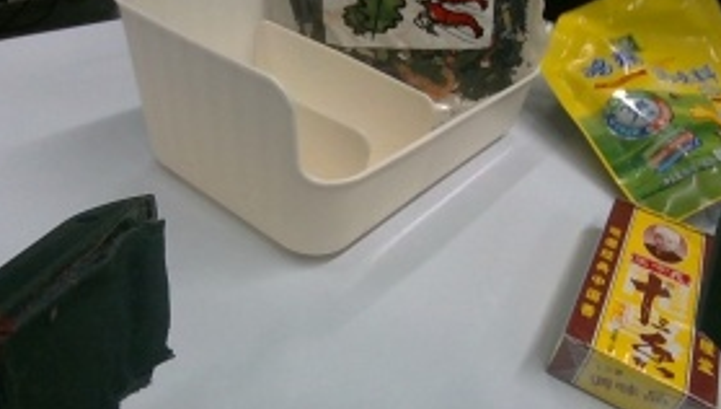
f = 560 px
Camera distance of the box located at column 642, row 324?
That's 22.5 cm.
Camera distance of the surface at column 246, row 345?
That's 22.3 cm.
Camera distance of the surface at column 226, row 76?
That's 22.1 cm.
